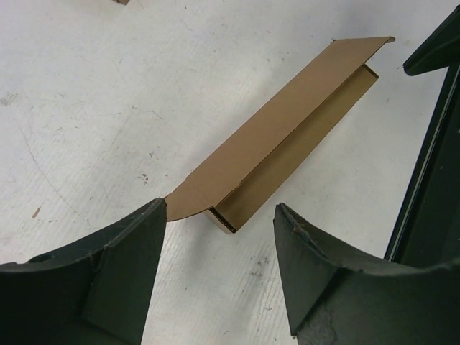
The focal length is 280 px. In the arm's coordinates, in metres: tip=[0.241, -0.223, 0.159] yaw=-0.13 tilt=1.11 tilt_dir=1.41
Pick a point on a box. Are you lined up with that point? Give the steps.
Box: pixel (237, 179)
Where the gripper would land if it went straight down: (217, 217)
Error right in the image ≈ 0.012 m
Error up in the image ≈ 0.022 m
Image right, in the arm's axes = (cos(yaw), sin(yaw)) = (cos(-0.13), sin(-0.13)) = (0.992, -0.130)
Image up, in the arm's axes = (-sin(yaw), cos(yaw)) = (0.130, 0.992)
Move = error right * image right + error up * image up = 0.012 * (0.992, -0.130) + 0.022 * (0.130, 0.992) = (0.015, 0.020) m
Target = tip + move = (0.241, -0.223) + (0.015, 0.020) = (0.256, -0.203) m
Length of the move = sqrt(0.015^2 + 0.020^2) = 0.025 m
Lined up (within 0.02 m)? 0.025 >= 0.02, so no
